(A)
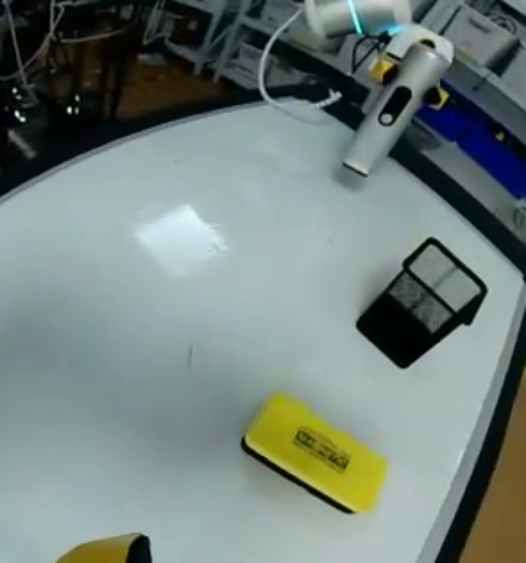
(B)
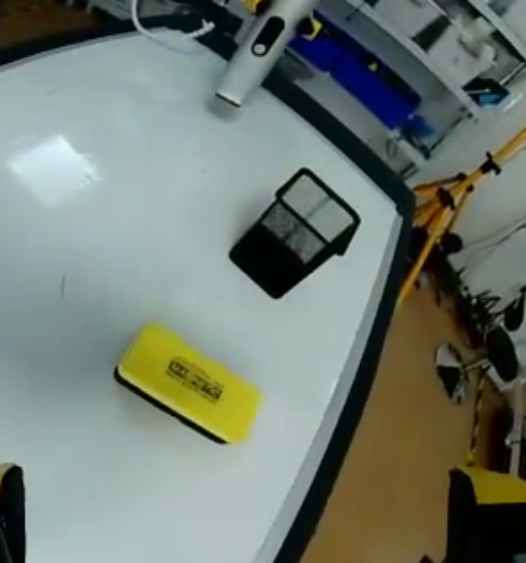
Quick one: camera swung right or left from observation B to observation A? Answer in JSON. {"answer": "left"}
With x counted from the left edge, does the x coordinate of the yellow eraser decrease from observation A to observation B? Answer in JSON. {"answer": "yes"}
